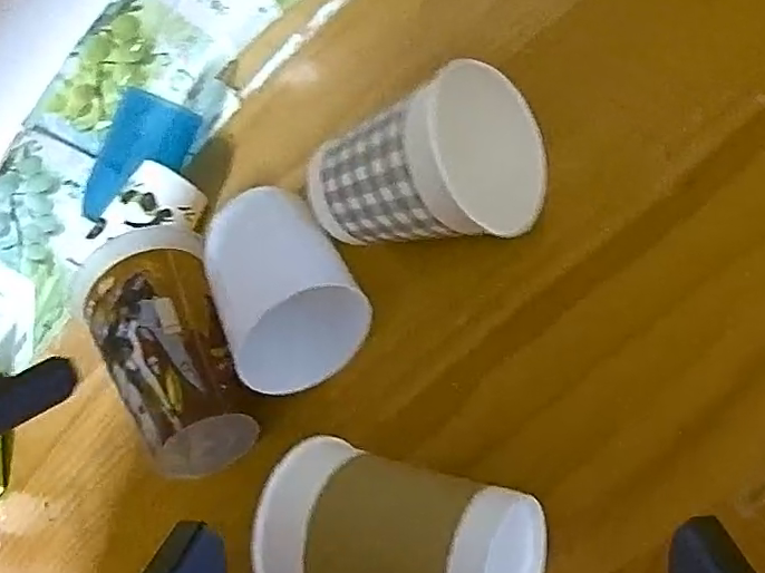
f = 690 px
to bring the checked cup at column 427, row 164 to the patterned mug, closer to camera or farther from camera?
farther

When the brown-sleeved cup at column 399, row 547 is moved to the plain white cup at column 282, row 309, does it go right or left in the photo?
left

Judging by the image, which way, down or up, should the checked cup at column 427, row 164 go to reach the picture-printed cup at column 161, row 355?
down

